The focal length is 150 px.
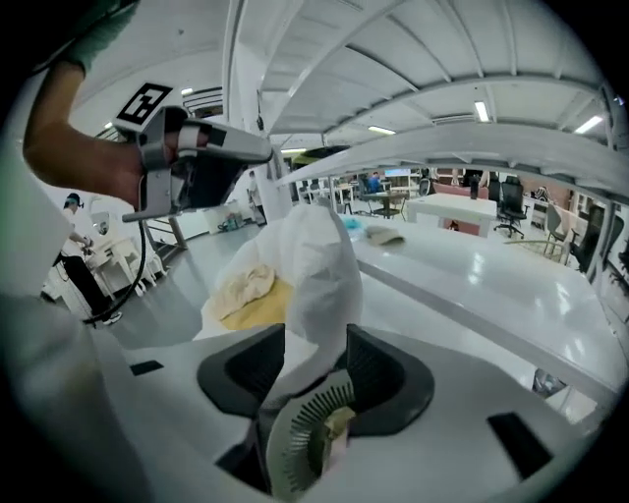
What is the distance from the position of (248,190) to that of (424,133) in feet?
16.075

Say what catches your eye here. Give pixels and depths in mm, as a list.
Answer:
- bag (320, 260): 394 mm

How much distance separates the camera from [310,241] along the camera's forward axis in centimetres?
48.3

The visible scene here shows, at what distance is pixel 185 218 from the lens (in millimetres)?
3525

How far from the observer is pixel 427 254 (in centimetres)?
49.8

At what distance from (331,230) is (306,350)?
0.327 metres

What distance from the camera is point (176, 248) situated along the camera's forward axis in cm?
270.7

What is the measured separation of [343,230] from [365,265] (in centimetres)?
18.4

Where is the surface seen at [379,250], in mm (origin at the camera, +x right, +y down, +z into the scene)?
(278, -13, 608)

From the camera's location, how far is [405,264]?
0.475 m

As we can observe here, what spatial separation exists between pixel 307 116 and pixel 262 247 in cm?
94.6

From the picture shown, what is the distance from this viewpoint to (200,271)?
1.742 m

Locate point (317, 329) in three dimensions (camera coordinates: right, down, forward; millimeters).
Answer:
(6, 160, 289)

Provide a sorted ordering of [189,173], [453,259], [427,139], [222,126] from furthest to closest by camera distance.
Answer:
[453,259], [427,139], [189,173], [222,126]

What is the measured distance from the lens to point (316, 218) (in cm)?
52.2

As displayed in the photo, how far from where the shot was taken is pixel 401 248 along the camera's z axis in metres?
0.588

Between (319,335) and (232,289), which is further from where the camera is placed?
(232,289)

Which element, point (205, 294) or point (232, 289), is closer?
point (232, 289)
